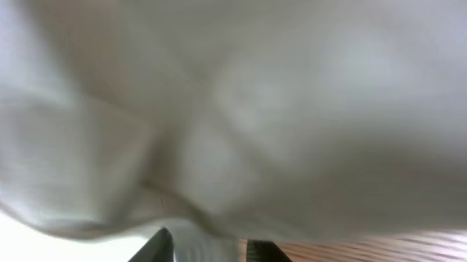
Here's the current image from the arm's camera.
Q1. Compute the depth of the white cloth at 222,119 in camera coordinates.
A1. Roughly 9 cm from the viewpoint.

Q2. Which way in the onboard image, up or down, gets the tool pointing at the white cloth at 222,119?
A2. Move the hand up.

